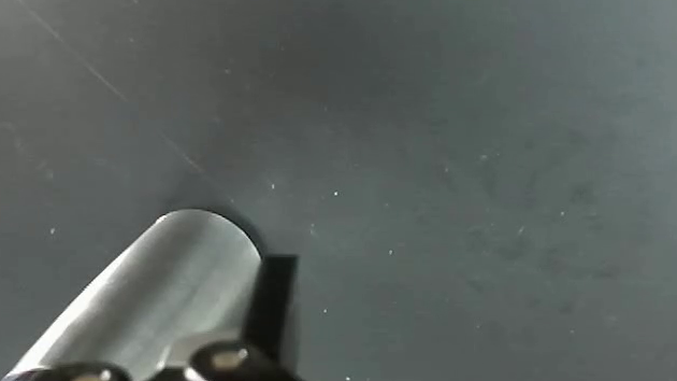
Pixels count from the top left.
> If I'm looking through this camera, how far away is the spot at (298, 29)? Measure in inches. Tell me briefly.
The spot at (298, 29) lies at roughly 20.0 inches from the camera.
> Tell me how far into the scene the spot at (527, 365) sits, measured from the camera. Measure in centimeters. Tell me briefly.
Looking through the camera, the spot at (527, 365) is about 55.5 centimeters away.
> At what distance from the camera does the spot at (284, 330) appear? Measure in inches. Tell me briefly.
Looking through the camera, the spot at (284, 330) is about 5.1 inches away.
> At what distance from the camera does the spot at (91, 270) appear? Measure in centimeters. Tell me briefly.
The estimated depth of the spot at (91, 270) from the camera is 61.8 centimeters.
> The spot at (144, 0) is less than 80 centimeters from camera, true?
yes
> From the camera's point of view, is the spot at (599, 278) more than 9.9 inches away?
yes
